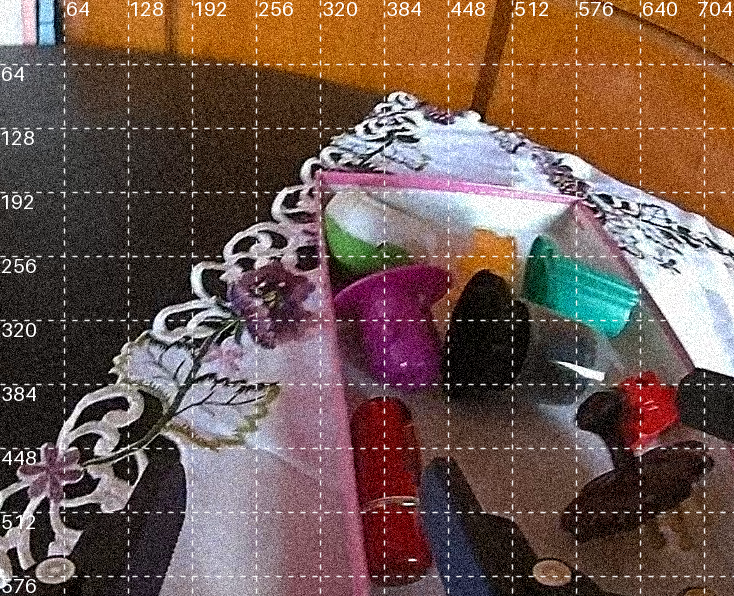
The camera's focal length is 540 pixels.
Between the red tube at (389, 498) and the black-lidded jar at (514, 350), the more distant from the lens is the black-lidded jar.
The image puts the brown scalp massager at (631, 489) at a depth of 16.7 cm.
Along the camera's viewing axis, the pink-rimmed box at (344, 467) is 17.5 cm out.
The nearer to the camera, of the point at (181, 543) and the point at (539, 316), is the point at (181, 543).
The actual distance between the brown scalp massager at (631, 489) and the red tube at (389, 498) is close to 8.8 cm.
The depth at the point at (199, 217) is 32.2 cm.
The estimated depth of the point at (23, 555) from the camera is 14.7 cm.
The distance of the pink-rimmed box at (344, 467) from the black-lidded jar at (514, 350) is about 8.4 cm.
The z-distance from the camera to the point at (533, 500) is 20.4 cm.
